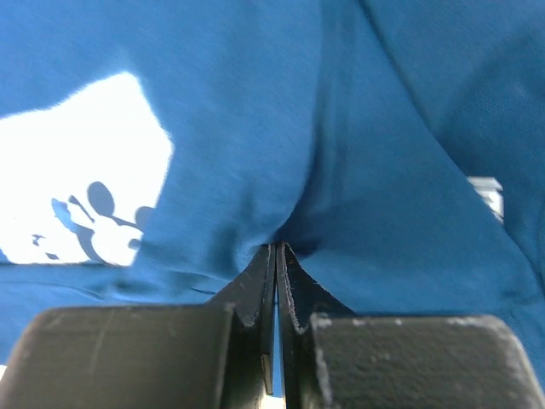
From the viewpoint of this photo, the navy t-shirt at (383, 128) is 11.8 cm away.
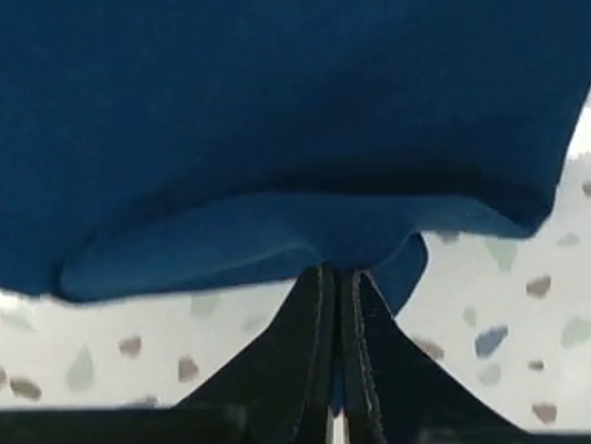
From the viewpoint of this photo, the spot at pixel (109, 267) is 29.2 cm away.
